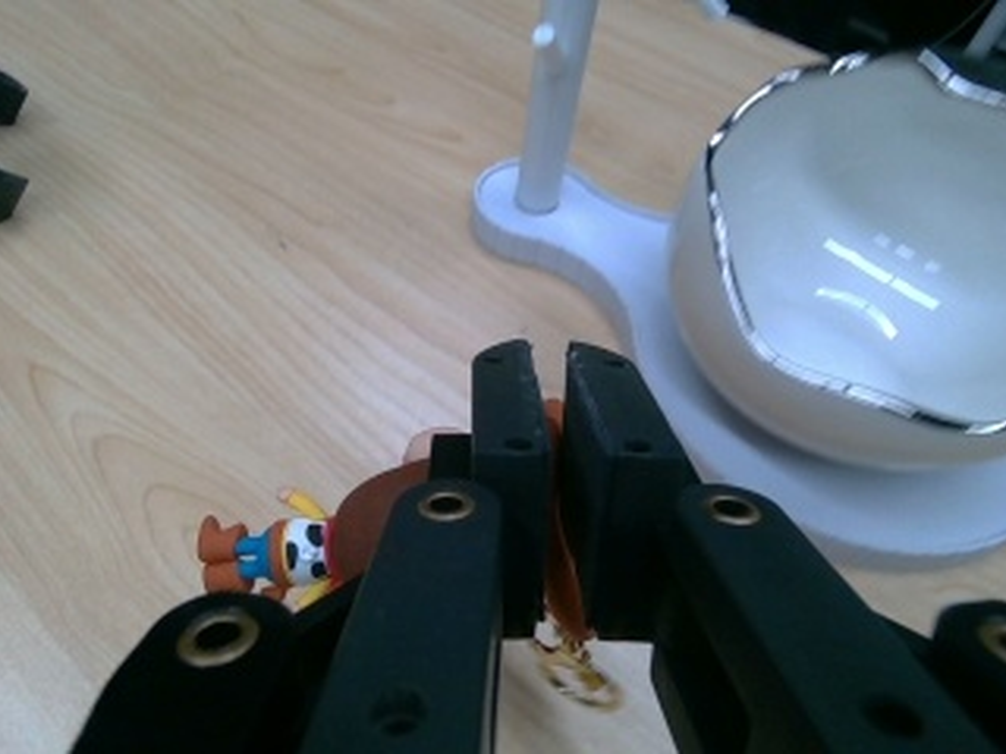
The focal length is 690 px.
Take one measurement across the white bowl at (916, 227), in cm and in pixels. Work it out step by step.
Physical size ≈ 12.1 cm
Edge pixels: (914, 58), (914, 466)
Size in pixels = 466 - 58 = 408 px
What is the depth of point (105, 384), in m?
0.25
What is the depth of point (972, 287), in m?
0.25
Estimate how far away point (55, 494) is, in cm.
22.5
